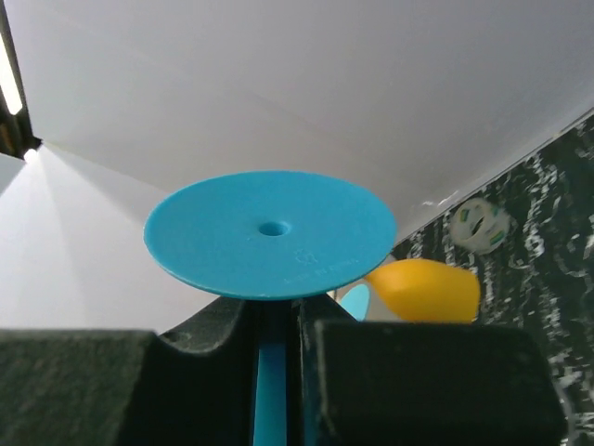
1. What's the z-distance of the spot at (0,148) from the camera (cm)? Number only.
276.2
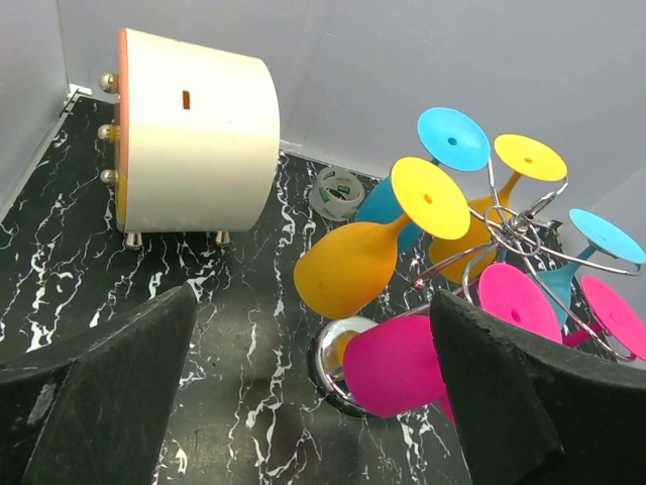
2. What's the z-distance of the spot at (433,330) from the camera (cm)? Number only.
14.6
